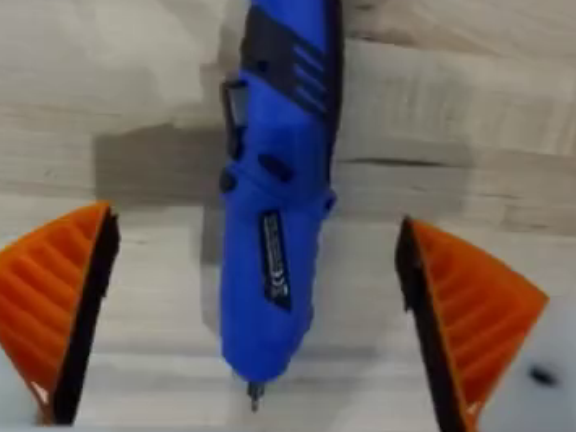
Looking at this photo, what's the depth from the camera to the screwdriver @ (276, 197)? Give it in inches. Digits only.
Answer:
11
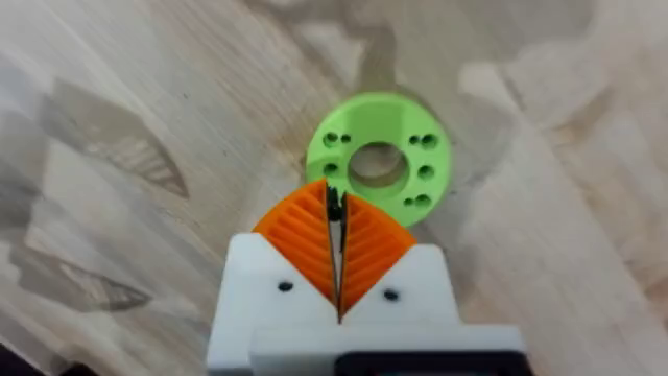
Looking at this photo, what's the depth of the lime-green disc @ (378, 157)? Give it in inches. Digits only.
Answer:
10
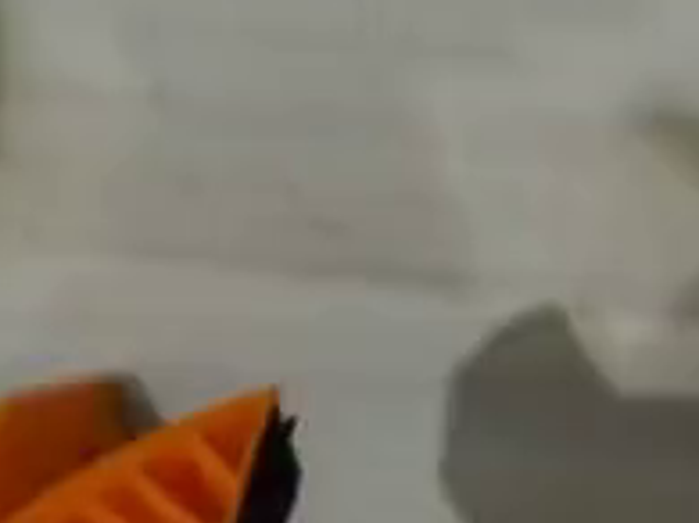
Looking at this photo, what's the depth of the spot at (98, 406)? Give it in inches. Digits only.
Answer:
13
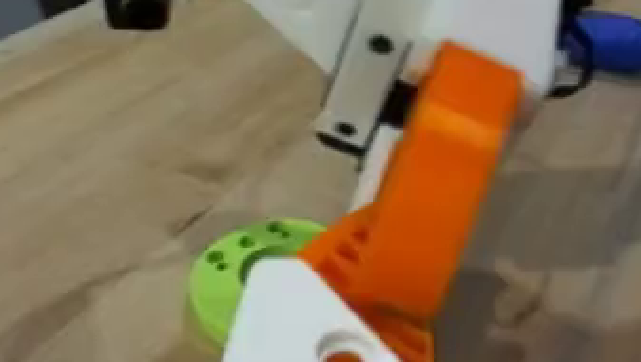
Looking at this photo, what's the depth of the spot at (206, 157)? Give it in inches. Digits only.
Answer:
20
